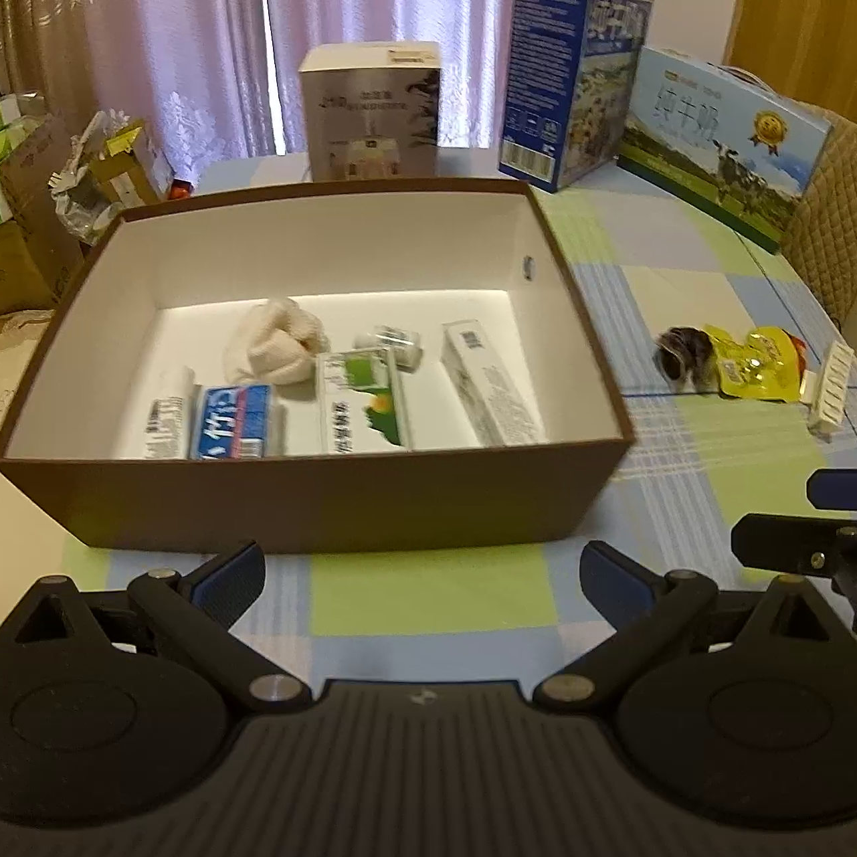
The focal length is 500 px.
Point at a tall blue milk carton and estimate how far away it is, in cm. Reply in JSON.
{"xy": [571, 67], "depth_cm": 42.9}
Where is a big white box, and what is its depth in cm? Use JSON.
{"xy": [411, 255], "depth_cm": 40.7}
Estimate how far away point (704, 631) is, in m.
0.079
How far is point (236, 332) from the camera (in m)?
0.376
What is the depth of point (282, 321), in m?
0.345
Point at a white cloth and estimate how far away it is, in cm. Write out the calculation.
Location: (274, 345)
Opposite edges: (275, 299), (275, 384)
Size in the image = 384 - 299 = 85 px
Real size: about 6.1 cm
Distance from the camera = focal length * real size / size in the image = 500 * 6.1 / 85 = 35.9 cm
